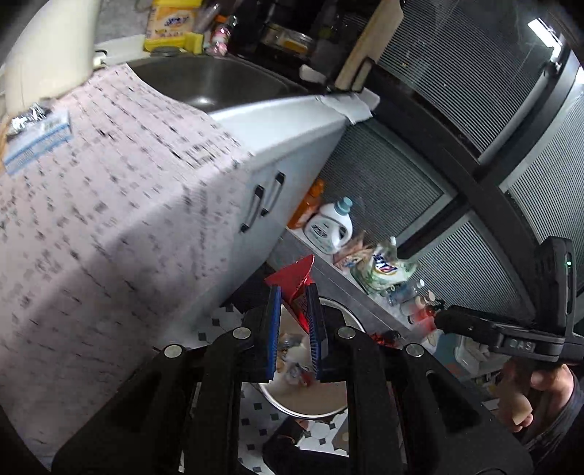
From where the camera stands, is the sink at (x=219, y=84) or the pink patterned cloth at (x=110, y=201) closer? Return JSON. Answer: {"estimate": "pink patterned cloth"}
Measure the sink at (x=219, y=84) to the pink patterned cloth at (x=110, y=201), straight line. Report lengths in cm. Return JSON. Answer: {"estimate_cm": 52.1}
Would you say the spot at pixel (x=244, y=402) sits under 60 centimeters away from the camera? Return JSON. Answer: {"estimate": false}
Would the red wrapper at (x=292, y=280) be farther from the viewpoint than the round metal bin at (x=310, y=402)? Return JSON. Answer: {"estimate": false}
